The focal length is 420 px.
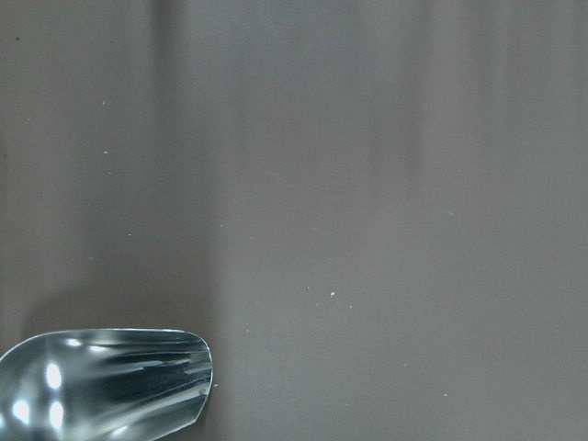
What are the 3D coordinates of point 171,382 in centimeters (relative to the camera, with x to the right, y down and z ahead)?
(-9.1, 12.1, 31.4)

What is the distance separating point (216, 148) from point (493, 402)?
29.5 cm

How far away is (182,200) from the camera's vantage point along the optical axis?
322mm

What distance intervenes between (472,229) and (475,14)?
164mm

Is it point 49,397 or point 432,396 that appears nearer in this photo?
point 49,397

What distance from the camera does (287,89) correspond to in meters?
0.32

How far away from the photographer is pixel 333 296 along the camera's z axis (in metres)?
0.33

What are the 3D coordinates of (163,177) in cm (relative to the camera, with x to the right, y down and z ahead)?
(-9.9, -3.1, 32.1)

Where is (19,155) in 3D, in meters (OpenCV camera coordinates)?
(-0.206, -0.047, 0.317)

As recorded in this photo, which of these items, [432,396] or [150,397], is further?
[432,396]

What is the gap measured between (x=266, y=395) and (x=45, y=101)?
0.28 metres

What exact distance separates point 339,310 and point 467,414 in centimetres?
13.3

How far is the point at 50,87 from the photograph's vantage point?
0.32 metres

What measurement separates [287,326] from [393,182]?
13.8 cm

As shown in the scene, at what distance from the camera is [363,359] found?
0.33 metres

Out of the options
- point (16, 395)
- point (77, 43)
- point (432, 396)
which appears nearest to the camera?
point (16, 395)

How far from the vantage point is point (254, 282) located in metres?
0.33

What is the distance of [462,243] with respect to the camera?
0.33 meters

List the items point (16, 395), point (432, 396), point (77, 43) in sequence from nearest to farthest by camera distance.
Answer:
1. point (16, 395)
2. point (77, 43)
3. point (432, 396)

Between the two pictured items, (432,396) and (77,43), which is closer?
(77,43)

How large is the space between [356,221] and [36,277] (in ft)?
0.81

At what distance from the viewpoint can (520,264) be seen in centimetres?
33.2

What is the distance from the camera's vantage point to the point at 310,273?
1.076ft
